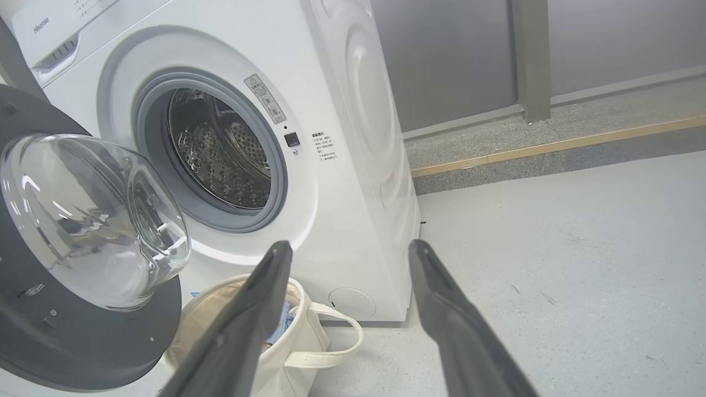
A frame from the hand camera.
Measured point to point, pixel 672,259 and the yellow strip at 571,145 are 481 millimeters apart.
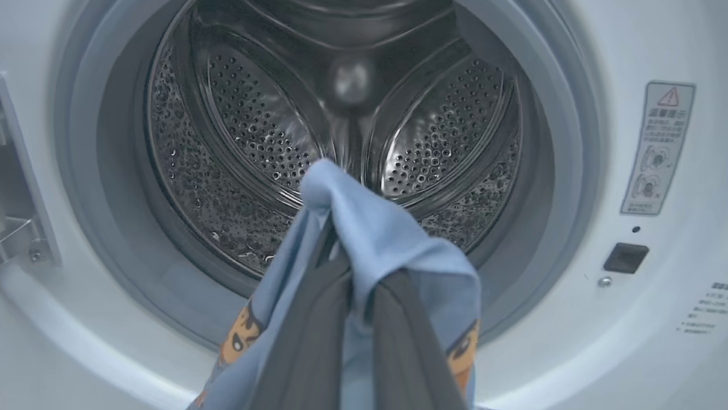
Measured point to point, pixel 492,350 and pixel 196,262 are 257 millimeters apart.
